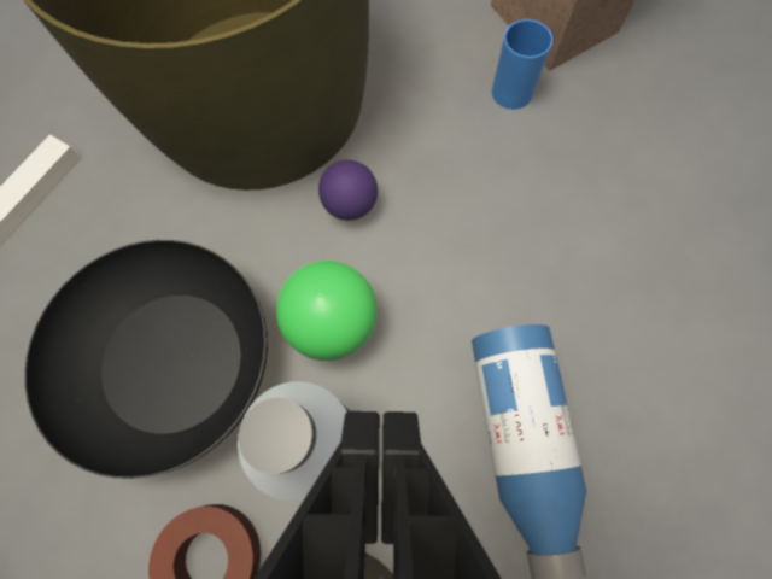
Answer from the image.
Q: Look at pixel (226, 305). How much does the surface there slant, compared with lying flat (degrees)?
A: 35
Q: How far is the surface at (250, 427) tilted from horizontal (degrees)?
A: 0
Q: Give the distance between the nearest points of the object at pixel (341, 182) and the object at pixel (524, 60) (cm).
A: 12.5
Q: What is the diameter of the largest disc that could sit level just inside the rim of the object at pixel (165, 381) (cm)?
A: 14.6
